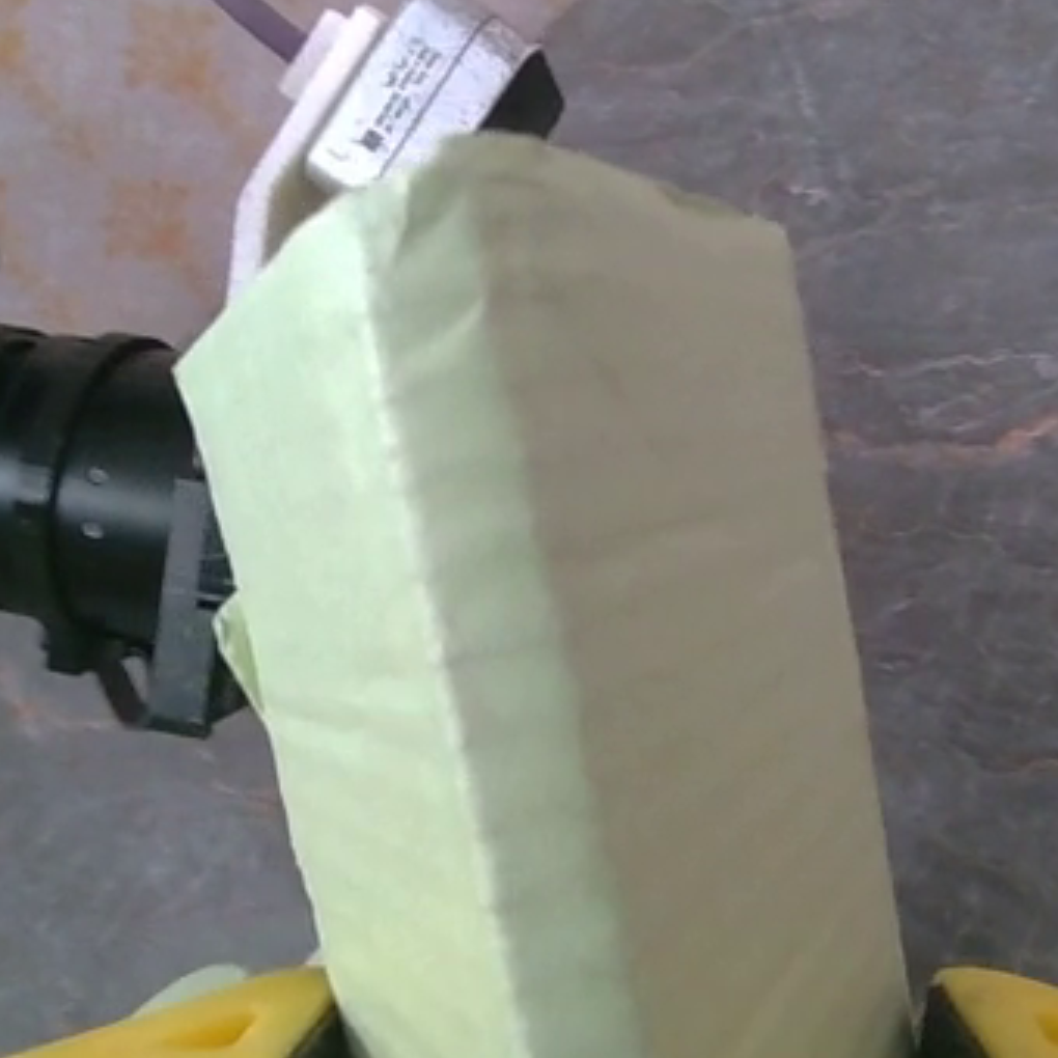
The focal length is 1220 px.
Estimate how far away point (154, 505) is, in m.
0.211
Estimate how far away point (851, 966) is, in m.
0.084
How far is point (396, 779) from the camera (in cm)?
6.8
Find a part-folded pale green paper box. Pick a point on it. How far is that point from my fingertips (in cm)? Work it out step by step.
Where the fingertips would meet: pixel (646, 1026), depth: about 9.3 cm
Part-folded pale green paper box: pixel (508, 399), depth: about 6.0 cm
Ahead = object depth - fingertip depth = 6.0 - 9.3 = -3.3 cm
Right of the fingertips: about -0.7 cm
Down from the fingertips: about -4.4 cm
Straight-line distance = sqrt(ahead^2 + right^2 + down^2) = sqrt((-3.3)^2 + (-0.7)^2 + (-4.4)^2) = 5.5 cm
